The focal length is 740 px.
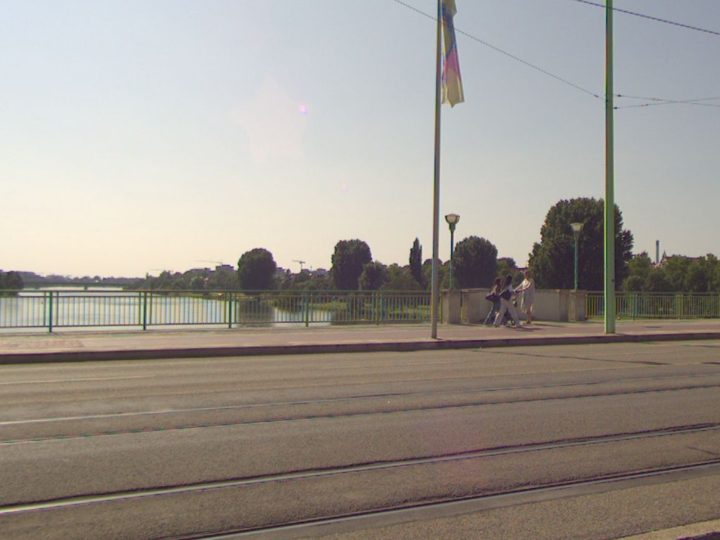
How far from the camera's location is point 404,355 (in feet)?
47.3

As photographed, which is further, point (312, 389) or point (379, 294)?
point (379, 294)

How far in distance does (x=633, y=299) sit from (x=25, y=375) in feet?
75.7

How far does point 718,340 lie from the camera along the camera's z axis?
18.5m

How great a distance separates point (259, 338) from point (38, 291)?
22.0ft

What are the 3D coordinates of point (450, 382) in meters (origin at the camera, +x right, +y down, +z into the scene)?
(1.20, 1.43, 9.78)

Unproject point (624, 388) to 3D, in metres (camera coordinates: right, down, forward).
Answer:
(3.31, 1.42, 9.13)

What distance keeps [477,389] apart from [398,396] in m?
1.14

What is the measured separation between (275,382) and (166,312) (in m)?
12.2

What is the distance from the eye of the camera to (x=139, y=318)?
2058cm

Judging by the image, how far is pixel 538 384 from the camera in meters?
9.44

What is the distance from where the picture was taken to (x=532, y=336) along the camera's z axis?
19778 millimetres

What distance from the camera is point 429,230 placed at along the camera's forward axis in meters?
19.0

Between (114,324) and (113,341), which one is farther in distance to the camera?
(114,324)

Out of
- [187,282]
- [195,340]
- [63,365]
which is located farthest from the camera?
[187,282]

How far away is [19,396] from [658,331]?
60.5 feet

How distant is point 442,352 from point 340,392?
6.70m

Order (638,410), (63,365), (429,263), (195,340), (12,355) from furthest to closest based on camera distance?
1. (429,263)
2. (195,340)
3. (12,355)
4. (63,365)
5. (638,410)

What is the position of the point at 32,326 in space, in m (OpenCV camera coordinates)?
(-8.28, 1.36, 19.10)

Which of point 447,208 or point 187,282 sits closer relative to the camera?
point 187,282

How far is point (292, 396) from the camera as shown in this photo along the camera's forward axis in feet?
28.3

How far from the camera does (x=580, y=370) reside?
11.0 metres

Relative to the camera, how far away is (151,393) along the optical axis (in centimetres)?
857
